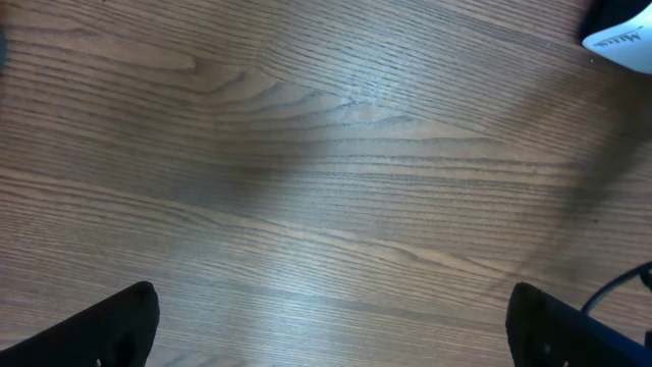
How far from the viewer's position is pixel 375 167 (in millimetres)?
303

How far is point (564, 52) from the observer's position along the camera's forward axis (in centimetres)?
29.2

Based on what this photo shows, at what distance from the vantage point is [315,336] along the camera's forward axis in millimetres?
348

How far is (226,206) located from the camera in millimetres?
298

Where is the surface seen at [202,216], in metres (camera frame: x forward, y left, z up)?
(0.298, 0.113, -0.029)

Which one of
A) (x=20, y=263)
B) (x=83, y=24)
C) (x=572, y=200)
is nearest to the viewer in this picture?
(x=83, y=24)

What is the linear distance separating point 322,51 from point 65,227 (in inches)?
10.62

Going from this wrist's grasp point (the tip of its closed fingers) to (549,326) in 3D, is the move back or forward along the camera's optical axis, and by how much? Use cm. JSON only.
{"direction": "back", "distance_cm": 2.3}

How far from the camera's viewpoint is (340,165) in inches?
11.76

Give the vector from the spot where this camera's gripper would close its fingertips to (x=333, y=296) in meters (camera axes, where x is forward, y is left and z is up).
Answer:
(0.241, -0.007, -0.080)

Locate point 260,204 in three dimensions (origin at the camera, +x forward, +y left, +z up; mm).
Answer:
(300, 61, -18)

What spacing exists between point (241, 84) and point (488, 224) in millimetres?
270

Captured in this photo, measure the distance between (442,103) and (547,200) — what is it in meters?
0.154

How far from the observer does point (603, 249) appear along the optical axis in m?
0.357

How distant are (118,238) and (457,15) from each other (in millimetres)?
352

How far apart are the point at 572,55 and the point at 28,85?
454 mm

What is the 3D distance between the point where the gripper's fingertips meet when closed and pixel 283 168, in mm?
207

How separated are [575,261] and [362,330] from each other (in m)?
0.244

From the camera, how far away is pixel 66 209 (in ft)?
0.929

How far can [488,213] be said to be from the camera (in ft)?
1.078

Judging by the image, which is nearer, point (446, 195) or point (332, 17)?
point (332, 17)

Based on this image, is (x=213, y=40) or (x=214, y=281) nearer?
(x=213, y=40)

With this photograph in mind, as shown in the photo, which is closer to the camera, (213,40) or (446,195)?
(213,40)

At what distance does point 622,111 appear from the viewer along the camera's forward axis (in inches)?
12.35

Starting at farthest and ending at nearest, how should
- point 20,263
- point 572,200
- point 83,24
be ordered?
1. point 572,200
2. point 20,263
3. point 83,24

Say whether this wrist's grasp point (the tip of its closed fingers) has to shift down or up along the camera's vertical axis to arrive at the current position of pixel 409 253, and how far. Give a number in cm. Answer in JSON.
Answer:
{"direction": "down", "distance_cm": 3.5}

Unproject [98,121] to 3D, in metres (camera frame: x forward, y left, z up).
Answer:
(0.266, 0.186, 0.051)
